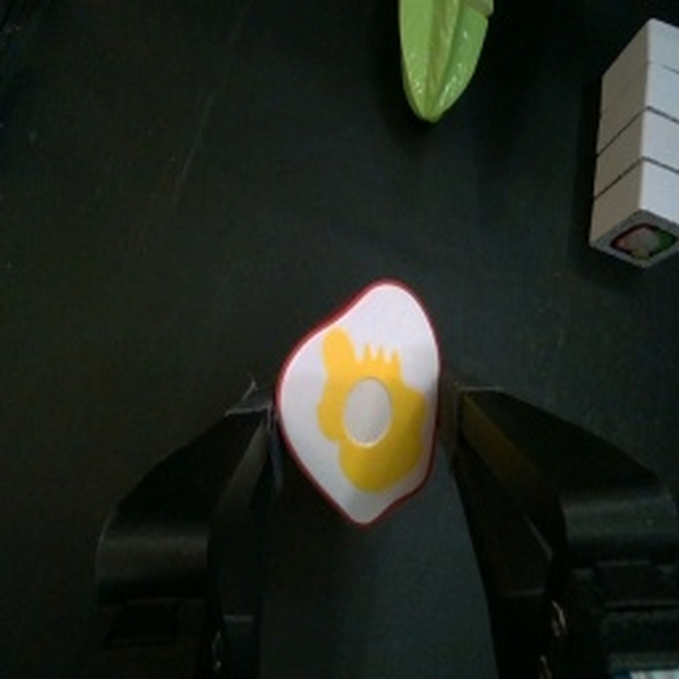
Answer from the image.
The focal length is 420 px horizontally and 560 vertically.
How far back from the lens is the surface at (295, 78)?
Answer:
Approximately 24.1 centimetres
Need depth of the surface at (104, 38) from the camera.
Answer:
Approximately 22.6 centimetres
how far away is the surface at (165, 115) from the camera in this shot
Answer:
Approximately 22.4 centimetres
what depth is the surface at (383, 165) at
Answer:
Approximately 23.9 centimetres
What distance is the surface at (346, 99) from the camera at?
Answer:
Approximately 24.3 centimetres
